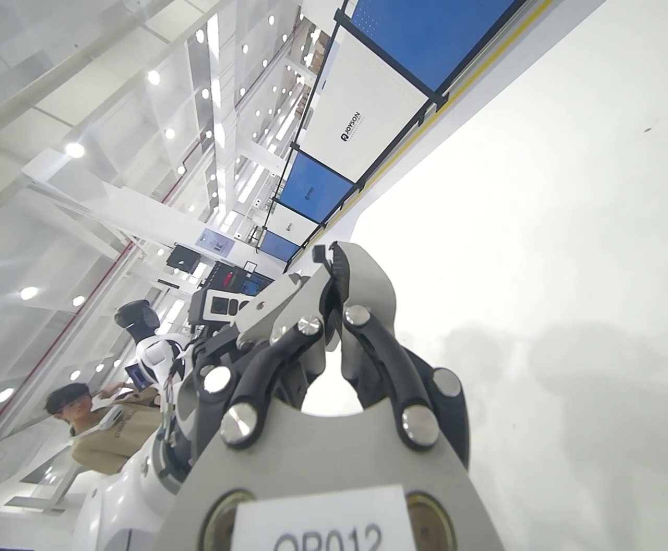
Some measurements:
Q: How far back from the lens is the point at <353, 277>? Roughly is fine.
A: approx. 4 inches
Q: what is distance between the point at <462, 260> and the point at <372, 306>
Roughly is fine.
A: approx. 9 inches
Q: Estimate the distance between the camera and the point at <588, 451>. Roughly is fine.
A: approx. 5 inches
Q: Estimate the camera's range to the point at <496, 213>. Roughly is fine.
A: approx. 11 inches
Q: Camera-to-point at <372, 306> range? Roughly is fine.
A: approx. 4 inches
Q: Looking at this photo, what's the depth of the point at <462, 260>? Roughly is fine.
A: approx. 11 inches
